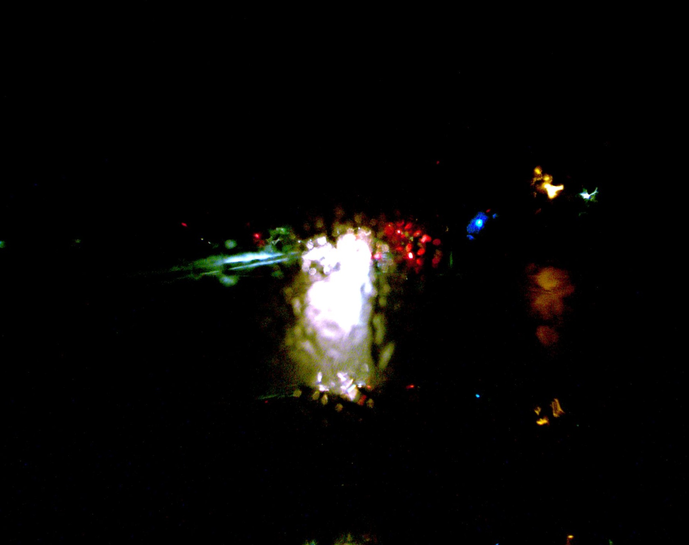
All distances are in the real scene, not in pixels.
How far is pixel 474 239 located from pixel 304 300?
4048cm

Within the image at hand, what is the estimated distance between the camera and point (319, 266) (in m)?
21.5

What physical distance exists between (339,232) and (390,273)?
949 cm

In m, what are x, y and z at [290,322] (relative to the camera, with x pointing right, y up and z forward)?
(-0.99, -0.91, 7.17)

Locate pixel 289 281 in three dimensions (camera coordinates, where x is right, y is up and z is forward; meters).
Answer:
(-2.04, -0.32, 14.29)

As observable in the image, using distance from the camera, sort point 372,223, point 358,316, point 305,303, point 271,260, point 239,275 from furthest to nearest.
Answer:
1. point 271,260
2. point 239,275
3. point 372,223
4. point 305,303
5. point 358,316

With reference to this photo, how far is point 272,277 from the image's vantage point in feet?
51.1

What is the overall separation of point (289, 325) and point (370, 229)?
20.3 ft

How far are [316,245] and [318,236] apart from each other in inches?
26.0

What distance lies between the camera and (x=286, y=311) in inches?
324

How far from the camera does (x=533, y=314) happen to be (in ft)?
22.9

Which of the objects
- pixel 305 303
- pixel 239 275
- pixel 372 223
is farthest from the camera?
pixel 239 275

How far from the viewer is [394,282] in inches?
490

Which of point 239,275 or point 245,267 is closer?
point 239,275

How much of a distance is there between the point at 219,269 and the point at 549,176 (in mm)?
18377

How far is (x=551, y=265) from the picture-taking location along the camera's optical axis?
2002 centimetres

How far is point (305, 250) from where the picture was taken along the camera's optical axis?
2165cm

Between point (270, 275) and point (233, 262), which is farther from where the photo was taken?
point (233, 262)

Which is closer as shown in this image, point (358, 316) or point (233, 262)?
point (358, 316)

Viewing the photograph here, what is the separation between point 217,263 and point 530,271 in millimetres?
14947

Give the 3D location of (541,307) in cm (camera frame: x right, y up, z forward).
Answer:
(416, -75, 770)

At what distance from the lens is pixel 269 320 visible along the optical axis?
7453mm

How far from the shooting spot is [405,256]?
1235 centimetres
